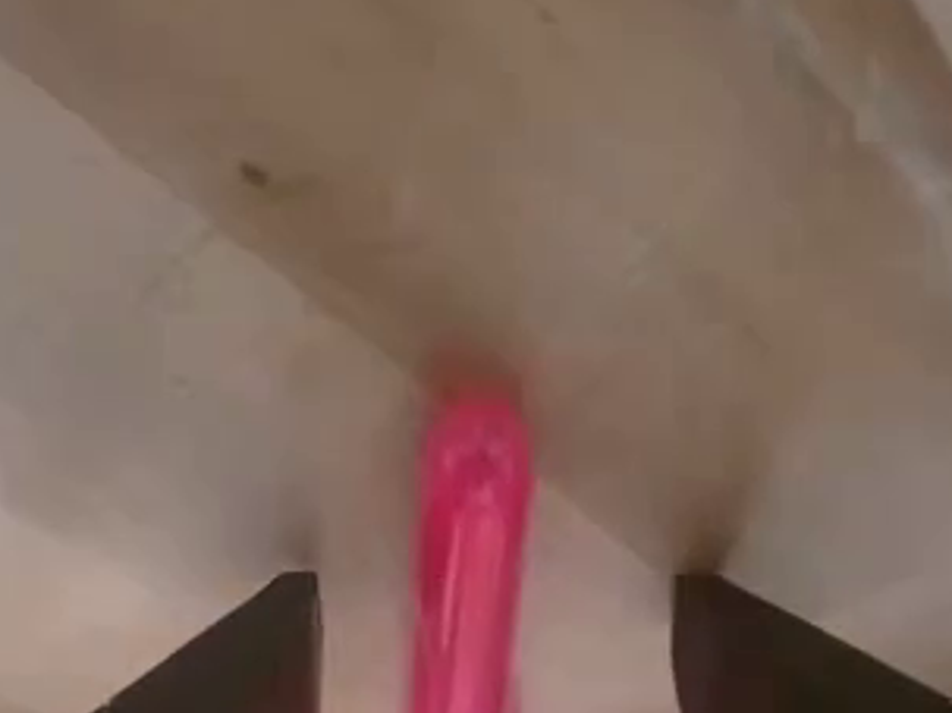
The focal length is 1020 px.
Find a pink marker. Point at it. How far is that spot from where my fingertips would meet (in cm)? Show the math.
Where the fingertips would meet: at (511, 617), depth ≈ 10.9 cm
Pink marker: at (466, 626), depth ≈ 10.0 cm
Forward = object depth − fingertip depth = 10.0 − 10.9 = -0.9 cm
Right of the fingertips ≈ -0.5 cm
Down from the fingertips ≈ 0.0 cm
Straight-line distance = √(forward² + right² + down²) = √((-0.9)² + (-0.5)² + 0.0²) = 1.0 cm
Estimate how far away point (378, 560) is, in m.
0.10
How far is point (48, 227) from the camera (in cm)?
7.7
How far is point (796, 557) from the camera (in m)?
0.10
